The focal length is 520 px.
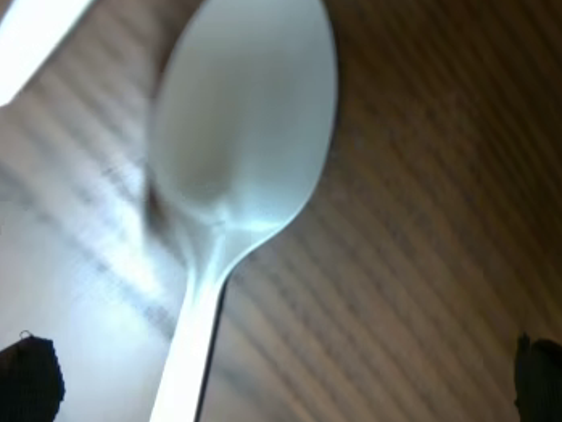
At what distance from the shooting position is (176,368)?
13.8 cm

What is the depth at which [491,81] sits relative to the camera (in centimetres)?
10.8

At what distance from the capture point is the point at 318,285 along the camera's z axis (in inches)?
5.03

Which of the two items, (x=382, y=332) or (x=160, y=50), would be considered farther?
(x=382, y=332)

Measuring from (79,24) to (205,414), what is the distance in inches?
4.05

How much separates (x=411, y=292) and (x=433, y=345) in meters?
0.017

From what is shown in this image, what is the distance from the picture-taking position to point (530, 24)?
104 mm

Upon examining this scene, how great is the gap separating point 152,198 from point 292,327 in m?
0.047

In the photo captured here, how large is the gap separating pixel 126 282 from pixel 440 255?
0.249ft

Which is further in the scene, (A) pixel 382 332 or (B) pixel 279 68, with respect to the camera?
(A) pixel 382 332

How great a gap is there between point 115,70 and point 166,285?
0.052 metres

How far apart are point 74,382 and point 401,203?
0.097m

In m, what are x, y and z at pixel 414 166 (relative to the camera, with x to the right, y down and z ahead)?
(0.030, -0.010, 0.116)

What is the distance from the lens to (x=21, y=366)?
0.086 m

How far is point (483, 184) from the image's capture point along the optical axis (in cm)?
11.7

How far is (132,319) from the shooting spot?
0.133 meters

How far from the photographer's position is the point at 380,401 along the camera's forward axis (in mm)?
140

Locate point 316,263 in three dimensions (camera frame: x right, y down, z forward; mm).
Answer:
(8, 12, 126)

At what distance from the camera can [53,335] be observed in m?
0.136

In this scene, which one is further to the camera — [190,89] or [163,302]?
[163,302]

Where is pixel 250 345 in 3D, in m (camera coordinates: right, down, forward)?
(-0.008, 0.034, 0.135)
